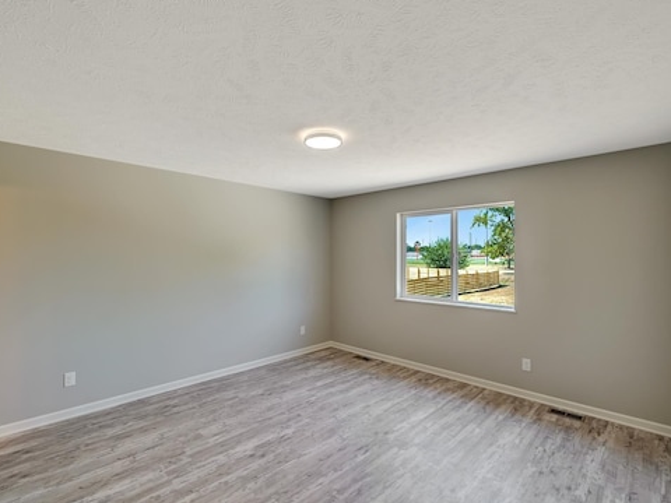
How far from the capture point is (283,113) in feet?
7.70

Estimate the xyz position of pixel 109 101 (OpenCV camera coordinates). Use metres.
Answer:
(-1.38, -0.91, 2.16)

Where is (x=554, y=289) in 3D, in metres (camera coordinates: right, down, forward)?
(2.13, 0.39, 3.53)

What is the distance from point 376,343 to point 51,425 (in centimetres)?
373

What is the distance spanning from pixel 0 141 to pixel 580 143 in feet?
15.6

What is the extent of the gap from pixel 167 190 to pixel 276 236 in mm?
1549

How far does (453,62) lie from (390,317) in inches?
144

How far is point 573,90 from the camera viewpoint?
2.06 m

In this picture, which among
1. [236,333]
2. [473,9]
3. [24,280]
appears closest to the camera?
[473,9]

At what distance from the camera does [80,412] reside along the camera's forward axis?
317 centimetres

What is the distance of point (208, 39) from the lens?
5.10ft

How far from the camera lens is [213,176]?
416 centimetres

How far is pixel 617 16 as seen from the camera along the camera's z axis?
1451mm

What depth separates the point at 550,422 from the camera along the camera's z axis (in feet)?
10.2

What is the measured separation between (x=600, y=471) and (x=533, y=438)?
1.59ft

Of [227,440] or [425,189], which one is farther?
[425,189]

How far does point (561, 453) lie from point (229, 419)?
2667 millimetres

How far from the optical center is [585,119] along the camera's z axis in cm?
250

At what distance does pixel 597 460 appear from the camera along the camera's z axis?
2.54m

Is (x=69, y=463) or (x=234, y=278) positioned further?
(x=234, y=278)

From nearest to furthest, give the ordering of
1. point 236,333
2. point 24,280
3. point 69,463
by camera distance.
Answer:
point 69,463 → point 24,280 → point 236,333

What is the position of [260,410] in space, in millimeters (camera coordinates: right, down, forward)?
(-722, 1522, 3311)

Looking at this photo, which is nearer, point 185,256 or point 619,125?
point 619,125
